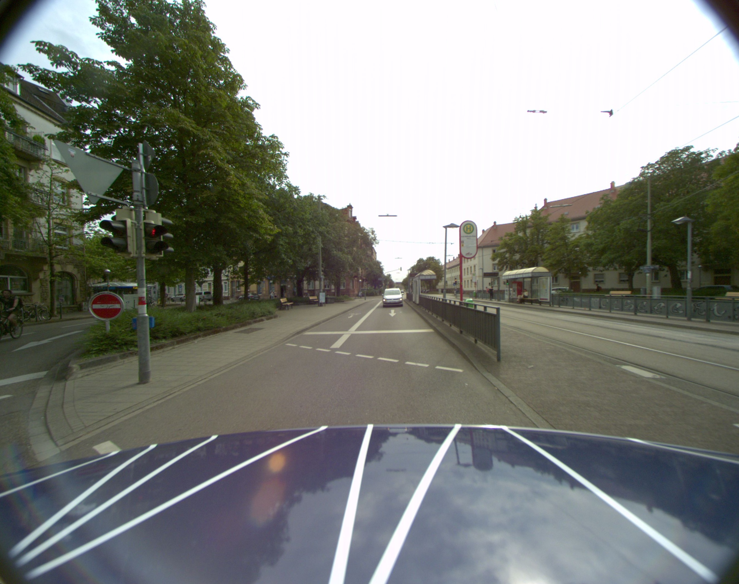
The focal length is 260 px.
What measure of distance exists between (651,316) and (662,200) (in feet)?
70.6

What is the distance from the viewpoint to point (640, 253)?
86.2 feet

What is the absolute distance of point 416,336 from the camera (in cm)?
856

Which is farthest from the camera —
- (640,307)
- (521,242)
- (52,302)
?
(521,242)

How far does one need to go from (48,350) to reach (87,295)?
2141cm

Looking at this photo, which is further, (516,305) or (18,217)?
(516,305)

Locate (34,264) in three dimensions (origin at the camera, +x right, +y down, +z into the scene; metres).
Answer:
(-25.13, -2.24, 19.40)

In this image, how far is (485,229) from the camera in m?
61.9

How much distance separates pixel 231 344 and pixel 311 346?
2.64 m

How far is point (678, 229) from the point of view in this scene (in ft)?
71.0

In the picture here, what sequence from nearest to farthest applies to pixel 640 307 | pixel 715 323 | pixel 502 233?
pixel 715 323, pixel 640 307, pixel 502 233

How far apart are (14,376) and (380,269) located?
2549 inches

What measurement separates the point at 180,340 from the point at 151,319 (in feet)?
3.77

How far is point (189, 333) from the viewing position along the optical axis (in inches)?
323

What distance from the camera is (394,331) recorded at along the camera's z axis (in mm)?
9561

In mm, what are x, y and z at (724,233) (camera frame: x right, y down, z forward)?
(24733, -4290, 18132)

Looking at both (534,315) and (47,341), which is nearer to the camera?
(47,341)

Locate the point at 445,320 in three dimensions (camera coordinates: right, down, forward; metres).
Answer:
(2.80, 0.96, 9.71)

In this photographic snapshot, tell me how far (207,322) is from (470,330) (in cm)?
878

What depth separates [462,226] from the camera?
7960 mm

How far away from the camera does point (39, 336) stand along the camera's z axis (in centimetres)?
1084

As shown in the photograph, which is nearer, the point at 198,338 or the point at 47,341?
the point at 198,338

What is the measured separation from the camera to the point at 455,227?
34.9 feet
